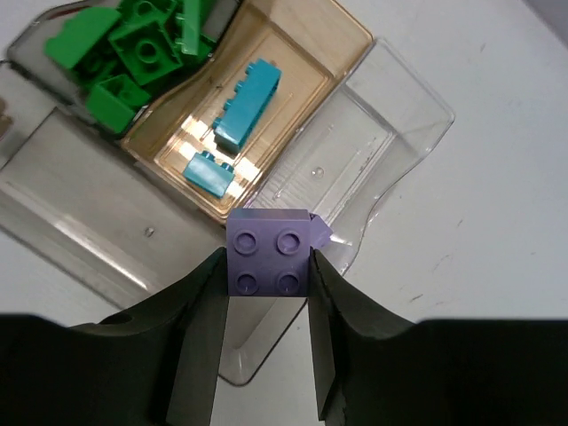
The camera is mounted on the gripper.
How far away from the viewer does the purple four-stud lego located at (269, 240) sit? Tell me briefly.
Maybe 13.4 cm.

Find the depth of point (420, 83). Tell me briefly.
Roughly 30.7 cm from the viewpoint.

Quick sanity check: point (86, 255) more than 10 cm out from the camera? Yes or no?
yes

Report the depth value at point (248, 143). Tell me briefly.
Close to 27.9 cm.

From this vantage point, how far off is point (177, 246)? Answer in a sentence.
I'd estimate 26.9 cm.

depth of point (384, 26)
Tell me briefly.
30.2 cm.

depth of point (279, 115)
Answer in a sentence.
Point (279, 115) sits about 28.3 cm away.

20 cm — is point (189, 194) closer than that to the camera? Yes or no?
no

